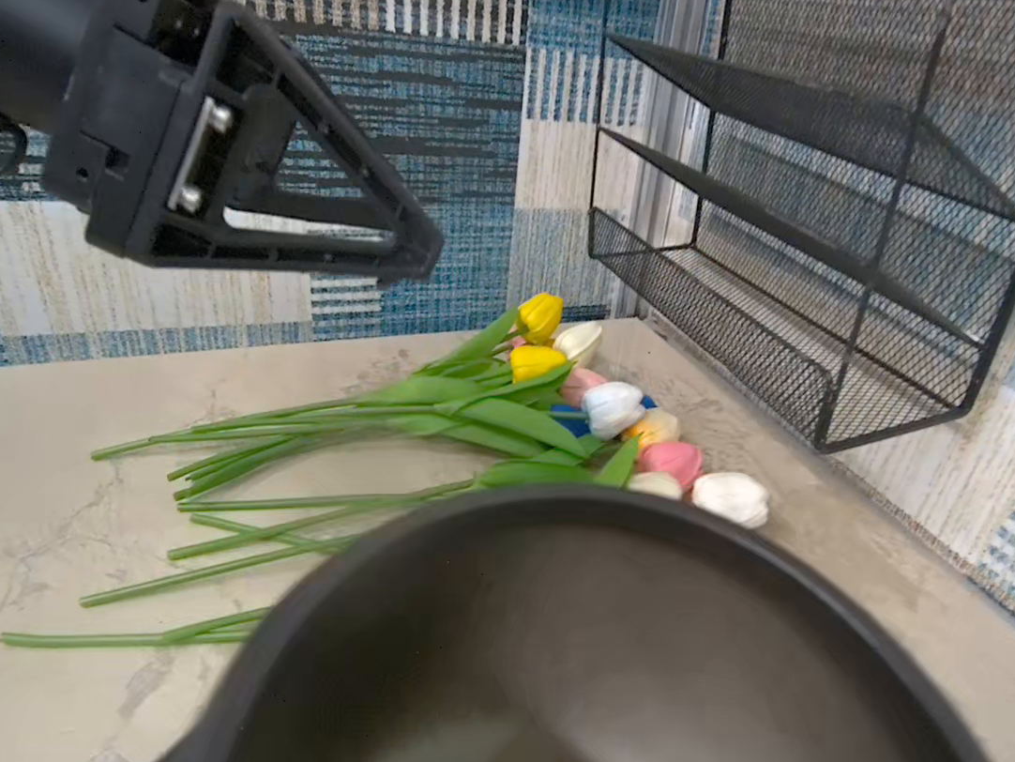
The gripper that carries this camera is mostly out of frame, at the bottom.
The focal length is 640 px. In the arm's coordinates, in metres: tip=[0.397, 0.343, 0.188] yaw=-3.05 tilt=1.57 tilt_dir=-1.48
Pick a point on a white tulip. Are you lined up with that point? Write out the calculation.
White tulip: pixel (746, 495)
Where the gripper would land if lowered vertically: (538, 750)
Gap right in the picture ~ 0.143 m
Gap up in the picture ~ 0.255 m
Picture right, in the arm's axes = (cos(yaw), sin(yaw)) = (cos(-3.05), sin(-3.05)) = (-0.996, -0.091)
Picture up, in the arm's axes = (-sin(yaw), cos(yaw)) = (0.091, -0.996)
Move = gap right * picture right + gap up * picture up = 0.143 * (-0.996, -0.091) + 0.255 * (0.091, -0.996) = (-0.119, -0.267) m
New position = tip + move = (0.397, 0.343) + (-0.119, -0.267) = (0.278, 0.076) m
Length of the move = sqrt((-0.119)**2 + (-0.267)**2) = 0.292 m
Lined up (within 0.02 m)? 0.292 >= 0.02, so no
